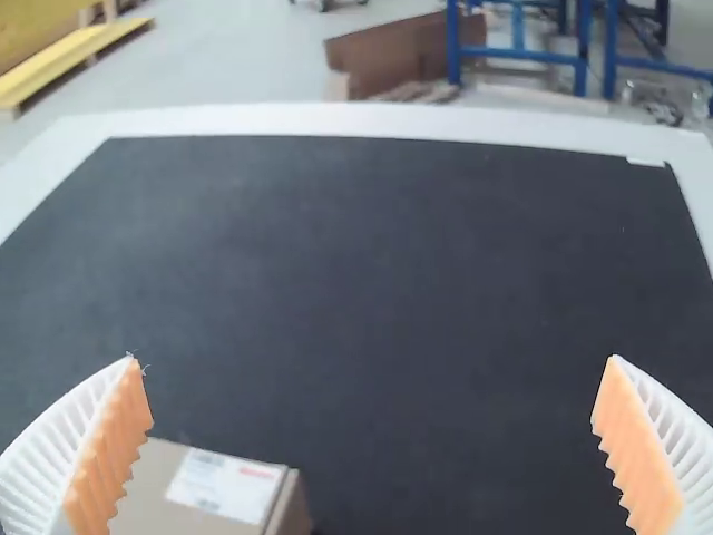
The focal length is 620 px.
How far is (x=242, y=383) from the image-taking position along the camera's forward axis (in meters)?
0.556

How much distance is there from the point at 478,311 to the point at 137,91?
143.67 inches

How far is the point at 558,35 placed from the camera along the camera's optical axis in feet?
13.630

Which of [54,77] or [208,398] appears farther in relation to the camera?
[54,77]

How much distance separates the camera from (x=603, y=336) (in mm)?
574

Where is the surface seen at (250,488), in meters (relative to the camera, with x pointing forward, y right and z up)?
(0.362, -0.072, -0.131)

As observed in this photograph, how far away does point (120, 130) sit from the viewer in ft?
3.556

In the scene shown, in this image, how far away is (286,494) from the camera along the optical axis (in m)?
0.361

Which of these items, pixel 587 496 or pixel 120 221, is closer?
pixel 587 496

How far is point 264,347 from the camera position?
59.4 cm

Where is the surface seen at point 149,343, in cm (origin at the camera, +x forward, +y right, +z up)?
(60.4, -22.4, -6.6)

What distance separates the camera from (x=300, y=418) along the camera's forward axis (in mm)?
521

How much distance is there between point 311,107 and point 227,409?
690 mm

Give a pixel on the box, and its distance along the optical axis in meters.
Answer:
(211,496), 0.357 meters

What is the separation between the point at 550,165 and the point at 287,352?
0.496 m

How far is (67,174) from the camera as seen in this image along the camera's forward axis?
948 millimetres

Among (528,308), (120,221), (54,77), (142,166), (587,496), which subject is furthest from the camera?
(54,77)

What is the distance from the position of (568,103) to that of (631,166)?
2.347 metres
